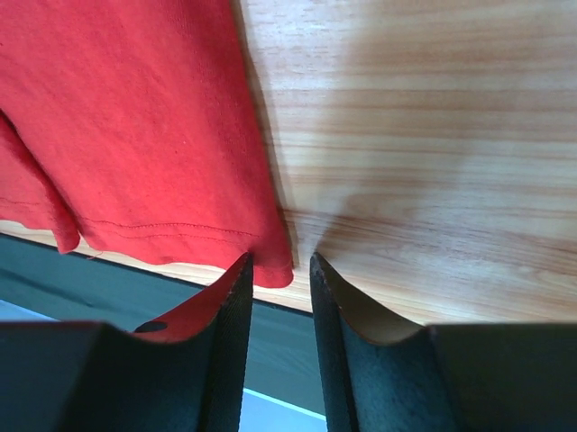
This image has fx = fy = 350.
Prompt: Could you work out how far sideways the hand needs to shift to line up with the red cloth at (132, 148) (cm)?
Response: Something like 6.0 cm left.

